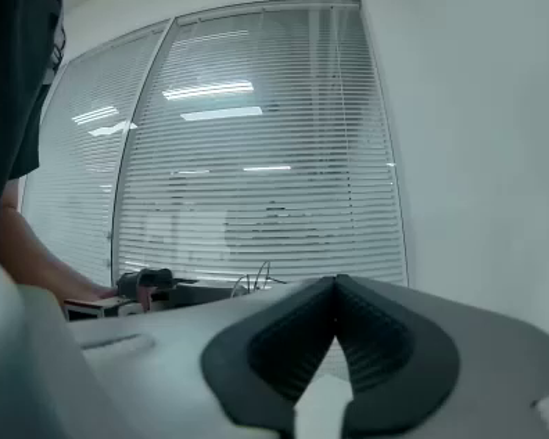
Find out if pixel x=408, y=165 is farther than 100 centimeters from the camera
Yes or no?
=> No
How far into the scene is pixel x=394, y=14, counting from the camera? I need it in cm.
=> 58.4 centimeters
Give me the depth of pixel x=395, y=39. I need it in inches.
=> 22.9 inches
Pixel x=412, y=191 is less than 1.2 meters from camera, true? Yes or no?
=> Yes
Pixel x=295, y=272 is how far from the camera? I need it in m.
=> 0.644 meters
